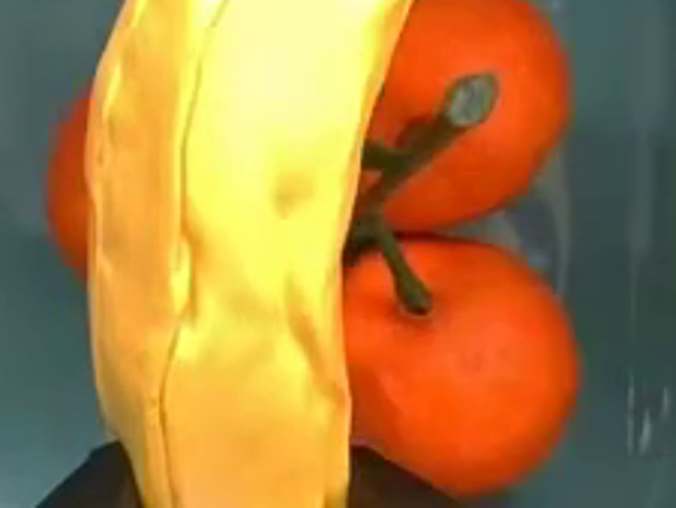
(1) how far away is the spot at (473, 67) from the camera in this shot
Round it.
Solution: 15 cm
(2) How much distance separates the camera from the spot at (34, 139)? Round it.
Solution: 18 cm
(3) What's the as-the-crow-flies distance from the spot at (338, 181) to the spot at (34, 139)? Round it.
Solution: 11 cm
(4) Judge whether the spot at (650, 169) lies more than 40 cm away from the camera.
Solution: no
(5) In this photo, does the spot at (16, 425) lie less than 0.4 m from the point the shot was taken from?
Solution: yes
